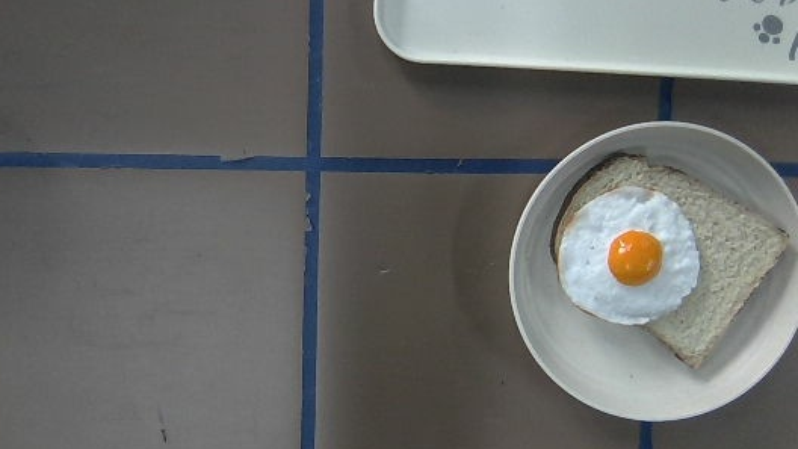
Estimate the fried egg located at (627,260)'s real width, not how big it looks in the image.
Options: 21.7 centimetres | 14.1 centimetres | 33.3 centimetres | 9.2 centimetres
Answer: 9.2 centimetres
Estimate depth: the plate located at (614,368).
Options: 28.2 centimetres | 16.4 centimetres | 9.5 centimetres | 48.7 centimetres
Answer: 48.7 centimetres
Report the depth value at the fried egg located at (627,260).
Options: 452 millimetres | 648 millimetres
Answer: 452 millimetres
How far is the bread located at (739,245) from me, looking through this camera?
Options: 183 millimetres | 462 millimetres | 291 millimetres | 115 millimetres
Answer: 462 millimetres
